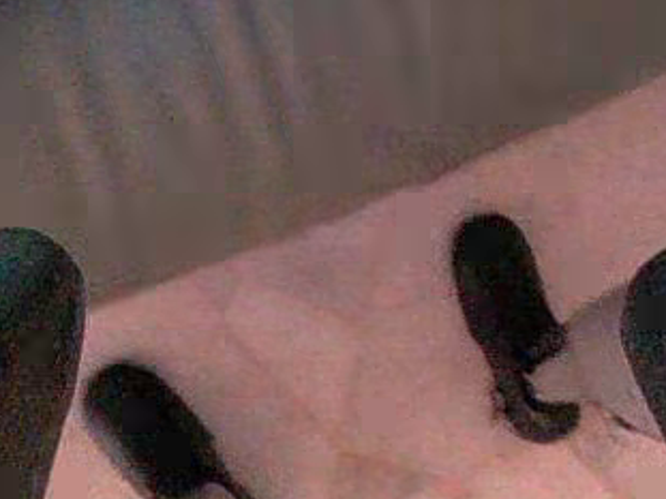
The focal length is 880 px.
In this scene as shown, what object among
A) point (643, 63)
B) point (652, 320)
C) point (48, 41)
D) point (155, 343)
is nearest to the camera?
point (652, 320)

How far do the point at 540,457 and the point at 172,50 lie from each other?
0.61 m

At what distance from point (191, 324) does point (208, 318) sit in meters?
0.01

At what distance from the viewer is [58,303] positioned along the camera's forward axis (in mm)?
93

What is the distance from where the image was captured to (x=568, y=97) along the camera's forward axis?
0.31 meters

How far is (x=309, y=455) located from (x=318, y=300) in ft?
0.41

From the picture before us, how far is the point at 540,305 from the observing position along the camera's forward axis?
2.379 ft

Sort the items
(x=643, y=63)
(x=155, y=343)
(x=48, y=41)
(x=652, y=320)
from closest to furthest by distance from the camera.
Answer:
1. (x=652, y=320)
2. (x=48, y=41)
3. (x=643, y=63)
4. (x=155, y=343)

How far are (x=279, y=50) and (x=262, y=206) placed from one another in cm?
5.1

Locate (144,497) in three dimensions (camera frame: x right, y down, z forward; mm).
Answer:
(-146, 192, 677)

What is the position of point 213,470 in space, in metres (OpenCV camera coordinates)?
(-0.092, 0.169, 0.673)

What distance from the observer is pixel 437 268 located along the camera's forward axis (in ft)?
2.40

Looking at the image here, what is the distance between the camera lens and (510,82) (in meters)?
0.29

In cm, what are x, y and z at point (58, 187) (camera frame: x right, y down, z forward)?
(-7.7, -1.7, 24.1)

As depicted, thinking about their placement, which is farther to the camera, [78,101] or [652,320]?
[78,101]

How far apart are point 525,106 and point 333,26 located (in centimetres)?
8.3

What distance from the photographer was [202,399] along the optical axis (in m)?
0.70

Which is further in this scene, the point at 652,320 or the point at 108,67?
the point at 108,67

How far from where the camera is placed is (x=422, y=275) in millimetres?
728

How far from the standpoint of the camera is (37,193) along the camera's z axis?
0.787ft

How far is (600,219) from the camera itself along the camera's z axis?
29.76 inches

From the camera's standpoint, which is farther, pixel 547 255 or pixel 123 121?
pixel 547 255

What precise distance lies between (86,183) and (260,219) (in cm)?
5.9
